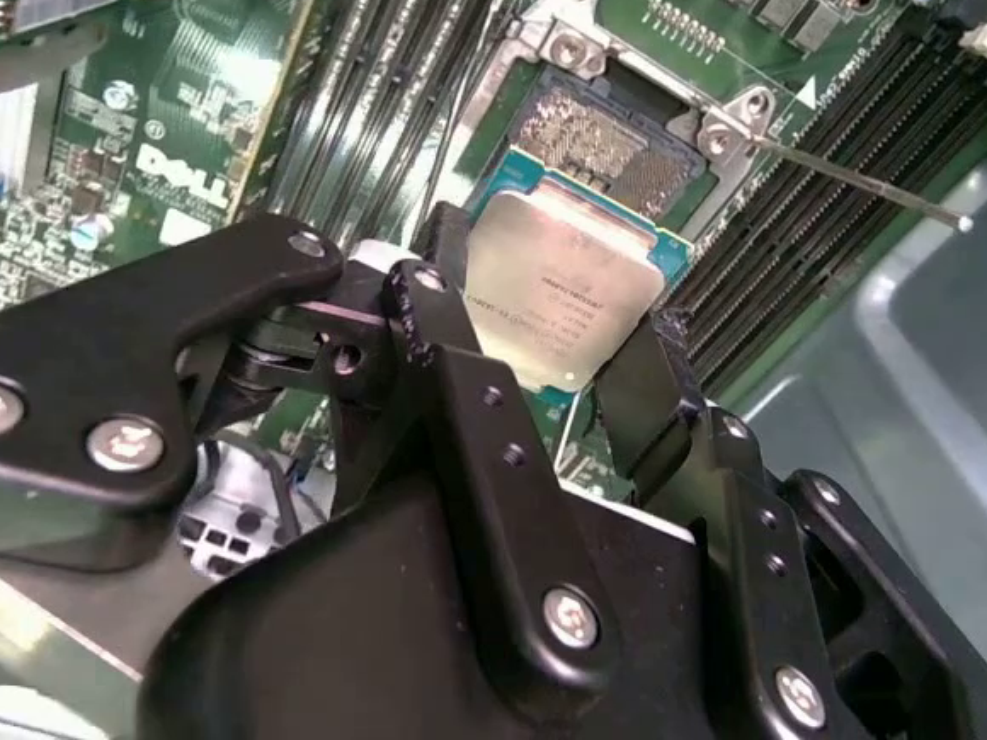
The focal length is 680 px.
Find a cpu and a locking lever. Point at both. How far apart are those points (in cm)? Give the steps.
Cpu: pixel (564, 307), depth ≈ 14.8 cm
Locking lever: pixel (861, 179), depth ≈ 13.6 cm
Difference in the image plane ≈ 6.5 cm
Depth difference = 14.8 − 13.6 = 1.2 cm
Distance = √(difference in the image plane² + depth difference²) = √(6.5² + 1.2²) = 6.6 cm
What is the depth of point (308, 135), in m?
0.181
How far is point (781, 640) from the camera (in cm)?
7.3
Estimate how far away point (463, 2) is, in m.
0.164
